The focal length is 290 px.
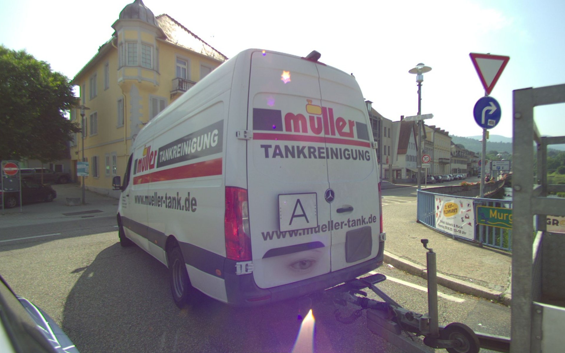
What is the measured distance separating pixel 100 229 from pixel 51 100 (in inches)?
585

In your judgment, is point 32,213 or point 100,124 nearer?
point 32,213

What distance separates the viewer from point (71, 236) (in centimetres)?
791

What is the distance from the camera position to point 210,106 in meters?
2.79

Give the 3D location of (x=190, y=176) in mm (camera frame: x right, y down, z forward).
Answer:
(-957, 1, 3029)

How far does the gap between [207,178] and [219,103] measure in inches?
26.6

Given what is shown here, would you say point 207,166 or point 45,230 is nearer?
point 207,166

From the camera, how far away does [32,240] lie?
7.48 meters

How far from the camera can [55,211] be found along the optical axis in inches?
581

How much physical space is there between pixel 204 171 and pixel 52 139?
2280cm

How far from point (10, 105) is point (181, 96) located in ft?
67.0

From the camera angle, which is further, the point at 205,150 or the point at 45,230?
the point at 45,230

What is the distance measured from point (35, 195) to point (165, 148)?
62.6 feet

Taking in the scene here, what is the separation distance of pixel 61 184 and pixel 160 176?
125 ft

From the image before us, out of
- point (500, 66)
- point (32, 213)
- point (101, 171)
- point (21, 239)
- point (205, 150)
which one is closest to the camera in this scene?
point (500, 66)

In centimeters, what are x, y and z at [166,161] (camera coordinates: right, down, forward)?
(-149, -19, 375)

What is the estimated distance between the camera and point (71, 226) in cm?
1002

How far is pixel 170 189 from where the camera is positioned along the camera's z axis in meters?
3.64

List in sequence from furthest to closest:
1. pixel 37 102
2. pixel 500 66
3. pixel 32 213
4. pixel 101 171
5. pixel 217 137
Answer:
pixel 101 171 > pixel 37 102 > pixel 32 213 > pixel 217 137 > pixel 500 66

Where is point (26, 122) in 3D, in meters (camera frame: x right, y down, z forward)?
(-16.59, -3.39, 18.80)

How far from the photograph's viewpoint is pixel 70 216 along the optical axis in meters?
13.8

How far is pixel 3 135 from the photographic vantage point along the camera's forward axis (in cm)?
1813

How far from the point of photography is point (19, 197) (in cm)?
1442
